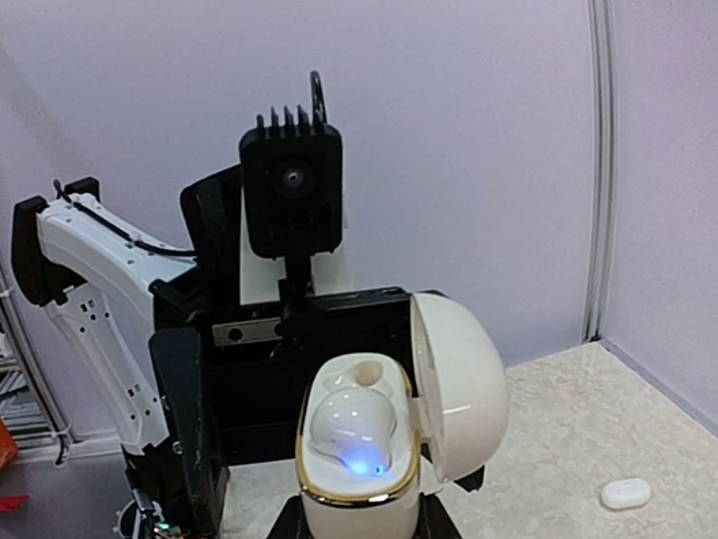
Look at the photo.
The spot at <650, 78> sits 589 millimeters from the camera.
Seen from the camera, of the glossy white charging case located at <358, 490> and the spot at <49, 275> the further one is the spot at <49, 275>.
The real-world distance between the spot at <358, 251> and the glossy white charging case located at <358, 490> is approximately 632 millimeters.
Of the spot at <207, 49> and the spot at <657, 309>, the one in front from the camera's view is the spot at <207, 49>.
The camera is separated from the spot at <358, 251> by 697 millimeters.
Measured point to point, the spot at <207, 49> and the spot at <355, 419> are 606 millimeters apart.
